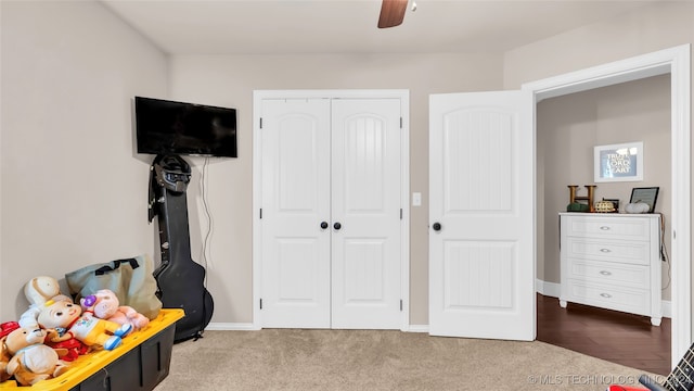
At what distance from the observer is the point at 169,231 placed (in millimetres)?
2557

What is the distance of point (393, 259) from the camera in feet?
9.45

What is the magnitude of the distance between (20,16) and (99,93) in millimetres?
553

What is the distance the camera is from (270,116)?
2.90 metres

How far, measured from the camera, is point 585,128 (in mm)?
3828

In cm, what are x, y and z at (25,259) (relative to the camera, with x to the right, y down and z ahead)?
(-162, 32, 166)

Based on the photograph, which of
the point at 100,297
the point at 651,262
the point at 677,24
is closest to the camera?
the point at 100,297

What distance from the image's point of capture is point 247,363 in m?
2.31

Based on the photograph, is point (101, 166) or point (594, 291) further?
point (594, 291)

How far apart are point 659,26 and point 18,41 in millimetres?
3740

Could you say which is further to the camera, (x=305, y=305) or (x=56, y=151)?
(x=305, y=305)

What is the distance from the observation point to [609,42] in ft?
7.79

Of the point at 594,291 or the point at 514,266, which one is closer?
the point at 514,266

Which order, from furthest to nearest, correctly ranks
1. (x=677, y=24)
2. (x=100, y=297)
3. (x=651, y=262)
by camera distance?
(x=651, y=262) > (x=677, y=24) > (x=100, y=297)

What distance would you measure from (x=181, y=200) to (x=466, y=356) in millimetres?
2496

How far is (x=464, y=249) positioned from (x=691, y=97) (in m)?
1.71

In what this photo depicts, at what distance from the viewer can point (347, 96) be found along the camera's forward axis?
2873 millimetres

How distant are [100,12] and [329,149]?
1.80 meters

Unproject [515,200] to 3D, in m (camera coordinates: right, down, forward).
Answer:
(1.37, 0.04, 2.67)

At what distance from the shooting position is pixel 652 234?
3098mm

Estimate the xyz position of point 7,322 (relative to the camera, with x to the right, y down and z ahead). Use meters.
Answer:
(-1.64, 0.61, 1.59)

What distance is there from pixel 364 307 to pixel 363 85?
194cm

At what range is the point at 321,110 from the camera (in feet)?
9.45
